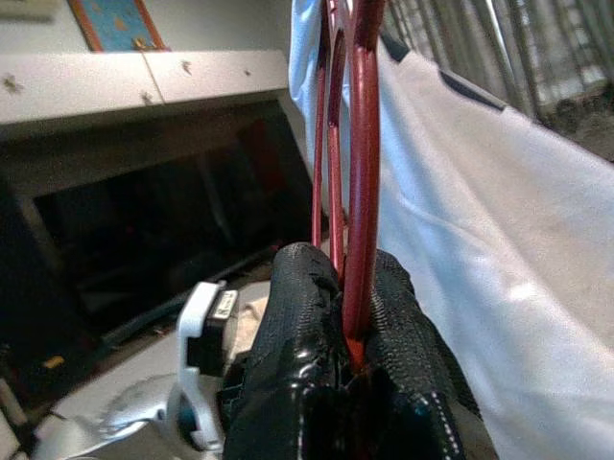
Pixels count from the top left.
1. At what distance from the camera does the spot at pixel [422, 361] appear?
Around 5.9 cm.
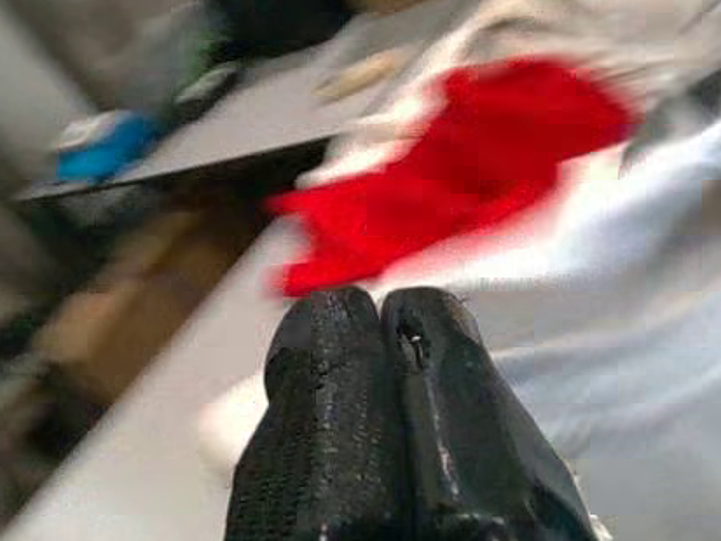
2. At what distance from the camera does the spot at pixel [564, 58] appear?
Around 50.8 cm.
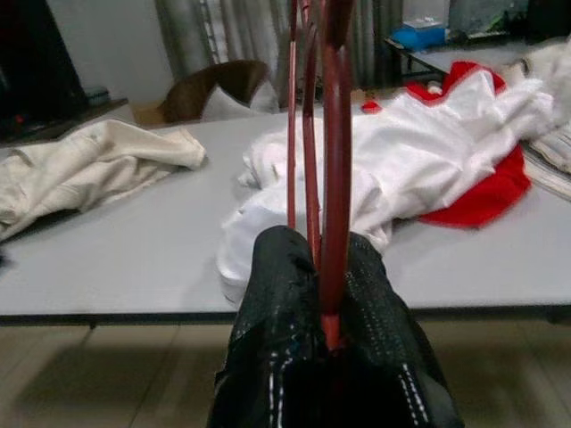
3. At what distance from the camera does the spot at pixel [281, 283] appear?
Around 6.4 cm.
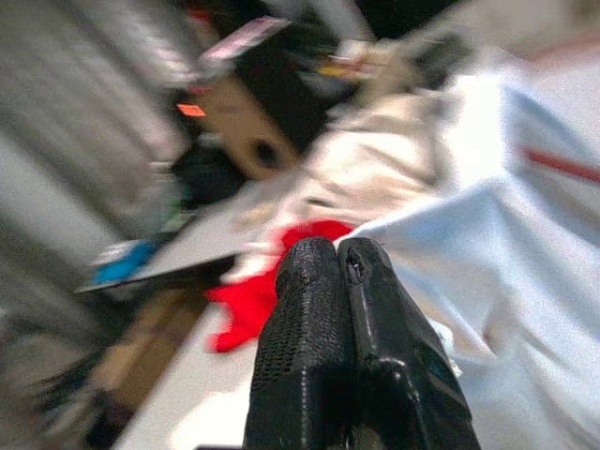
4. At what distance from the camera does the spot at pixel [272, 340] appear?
Around 6.4 cm.
